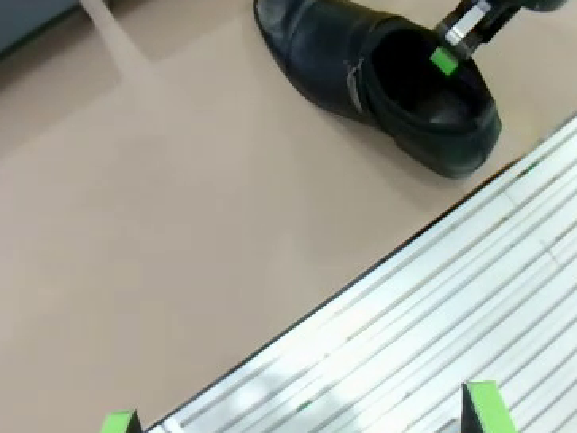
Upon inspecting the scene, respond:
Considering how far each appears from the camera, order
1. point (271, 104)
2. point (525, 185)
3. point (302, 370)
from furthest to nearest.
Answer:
point (525, 185) → point (302, 370) → point (271, 104)

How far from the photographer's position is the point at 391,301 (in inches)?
25.23

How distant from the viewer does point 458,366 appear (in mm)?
626

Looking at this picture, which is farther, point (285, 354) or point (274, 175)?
point (285, 354)

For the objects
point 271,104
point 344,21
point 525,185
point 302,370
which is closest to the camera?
point 344,21

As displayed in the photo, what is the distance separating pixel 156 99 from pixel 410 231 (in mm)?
269

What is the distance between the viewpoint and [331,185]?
52.3cm

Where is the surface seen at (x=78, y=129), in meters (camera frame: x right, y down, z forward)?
(-0.202, -0.085, 0.530)

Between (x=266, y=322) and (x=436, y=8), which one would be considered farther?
(x=436, y=8)

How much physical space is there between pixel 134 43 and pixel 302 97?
0.18 meters

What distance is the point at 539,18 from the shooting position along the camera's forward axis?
570 mm

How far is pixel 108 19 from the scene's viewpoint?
1.822 ft

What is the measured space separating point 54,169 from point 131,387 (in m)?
0.22

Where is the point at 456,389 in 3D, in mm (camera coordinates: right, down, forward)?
(193, 196, 621)

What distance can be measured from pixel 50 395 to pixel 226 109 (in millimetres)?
312

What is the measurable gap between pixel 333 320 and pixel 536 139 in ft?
0.96

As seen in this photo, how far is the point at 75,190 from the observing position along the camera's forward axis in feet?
1.70

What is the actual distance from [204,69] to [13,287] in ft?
0.91

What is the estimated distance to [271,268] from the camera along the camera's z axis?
0.51 meters

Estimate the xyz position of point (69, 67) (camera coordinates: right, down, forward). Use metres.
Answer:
(-0.221, -0.152, 0.543)

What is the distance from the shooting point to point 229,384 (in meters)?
0.62

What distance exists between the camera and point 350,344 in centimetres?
63.0
